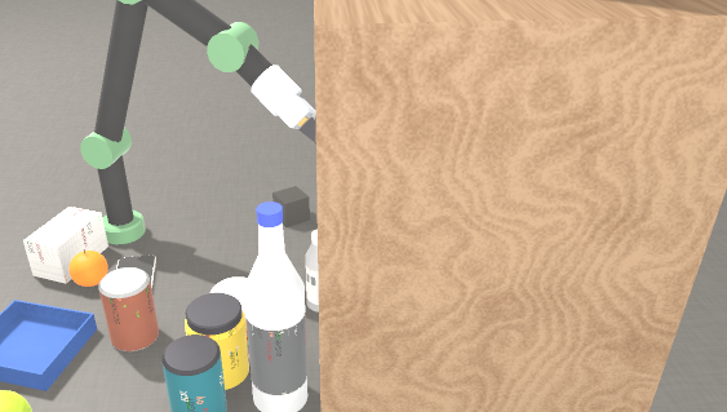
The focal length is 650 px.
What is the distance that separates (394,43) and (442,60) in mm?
25

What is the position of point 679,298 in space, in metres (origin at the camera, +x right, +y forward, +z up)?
(0.186, 0.408, -0.056)

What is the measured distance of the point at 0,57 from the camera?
2.216 metres

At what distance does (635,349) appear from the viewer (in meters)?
0.426

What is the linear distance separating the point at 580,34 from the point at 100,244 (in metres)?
1.047

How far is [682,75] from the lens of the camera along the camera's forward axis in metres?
0.336

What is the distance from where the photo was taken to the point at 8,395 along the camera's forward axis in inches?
30.63

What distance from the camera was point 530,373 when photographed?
16.99 inches

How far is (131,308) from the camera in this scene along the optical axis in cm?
91.3

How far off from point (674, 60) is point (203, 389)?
65.2cm

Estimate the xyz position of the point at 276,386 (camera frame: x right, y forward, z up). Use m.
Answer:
(-0.113, 0.833, -0.235)

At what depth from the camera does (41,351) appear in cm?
94.2

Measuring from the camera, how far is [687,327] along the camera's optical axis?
1.053m

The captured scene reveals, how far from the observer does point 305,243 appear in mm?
1226

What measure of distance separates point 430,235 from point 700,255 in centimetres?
15.5

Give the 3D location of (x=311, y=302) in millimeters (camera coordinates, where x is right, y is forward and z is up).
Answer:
(-86, 1048, -157)
